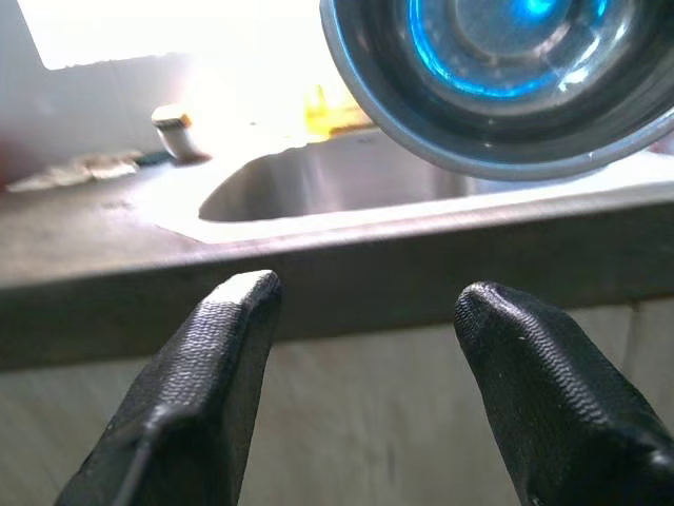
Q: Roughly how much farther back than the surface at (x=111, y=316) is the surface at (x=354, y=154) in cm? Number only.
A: 43
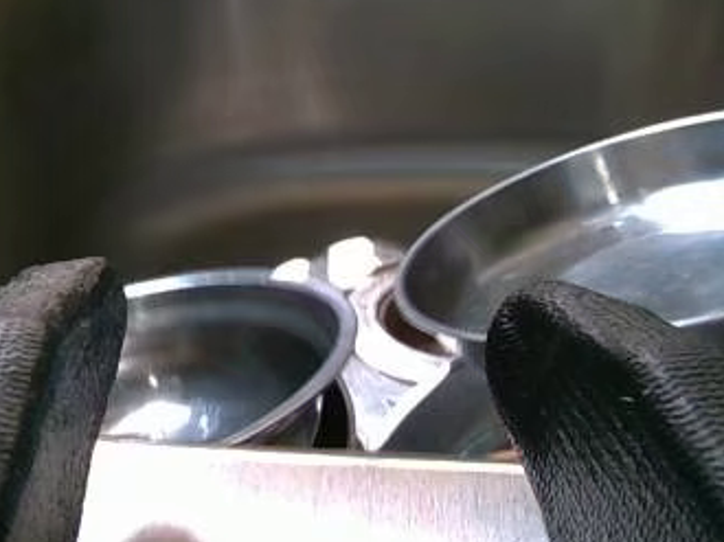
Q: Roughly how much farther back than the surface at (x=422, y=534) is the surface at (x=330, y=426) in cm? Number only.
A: 21
